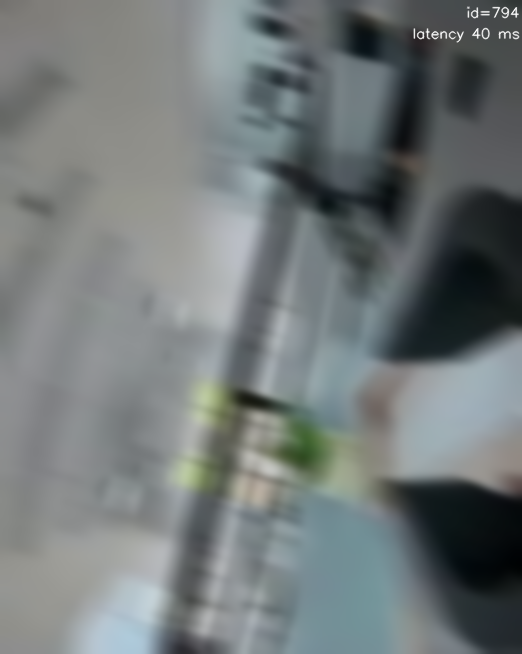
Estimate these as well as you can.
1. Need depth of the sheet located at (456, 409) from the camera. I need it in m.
The image puts the sheet located at (456, 409) at a depth of 0.29 metres.
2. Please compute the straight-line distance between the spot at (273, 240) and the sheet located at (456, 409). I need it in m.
The spot at (273, 240) and the sheet located at (456, 409) are 1.18 metres apart.
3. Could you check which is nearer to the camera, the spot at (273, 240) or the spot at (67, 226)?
From the camera's viewpoint, the closer of the spot at (273, 240) and the spot at (67, 226) is the spot at (273, 240).
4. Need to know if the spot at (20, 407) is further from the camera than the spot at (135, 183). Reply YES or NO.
NO.
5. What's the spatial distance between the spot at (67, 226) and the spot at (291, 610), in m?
The spot at (291, 610) lies at a distance from the spot at (67, 226) of about 4.67 metres.
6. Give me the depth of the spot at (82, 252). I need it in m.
From where the picture was taken, the spot at (82, 252) is about 4.08 metres away.
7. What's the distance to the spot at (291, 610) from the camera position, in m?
The estimated depth of the spot at (291, 610) from the camera is 0.43 metres.
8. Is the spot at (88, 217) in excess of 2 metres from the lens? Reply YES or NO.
YES.
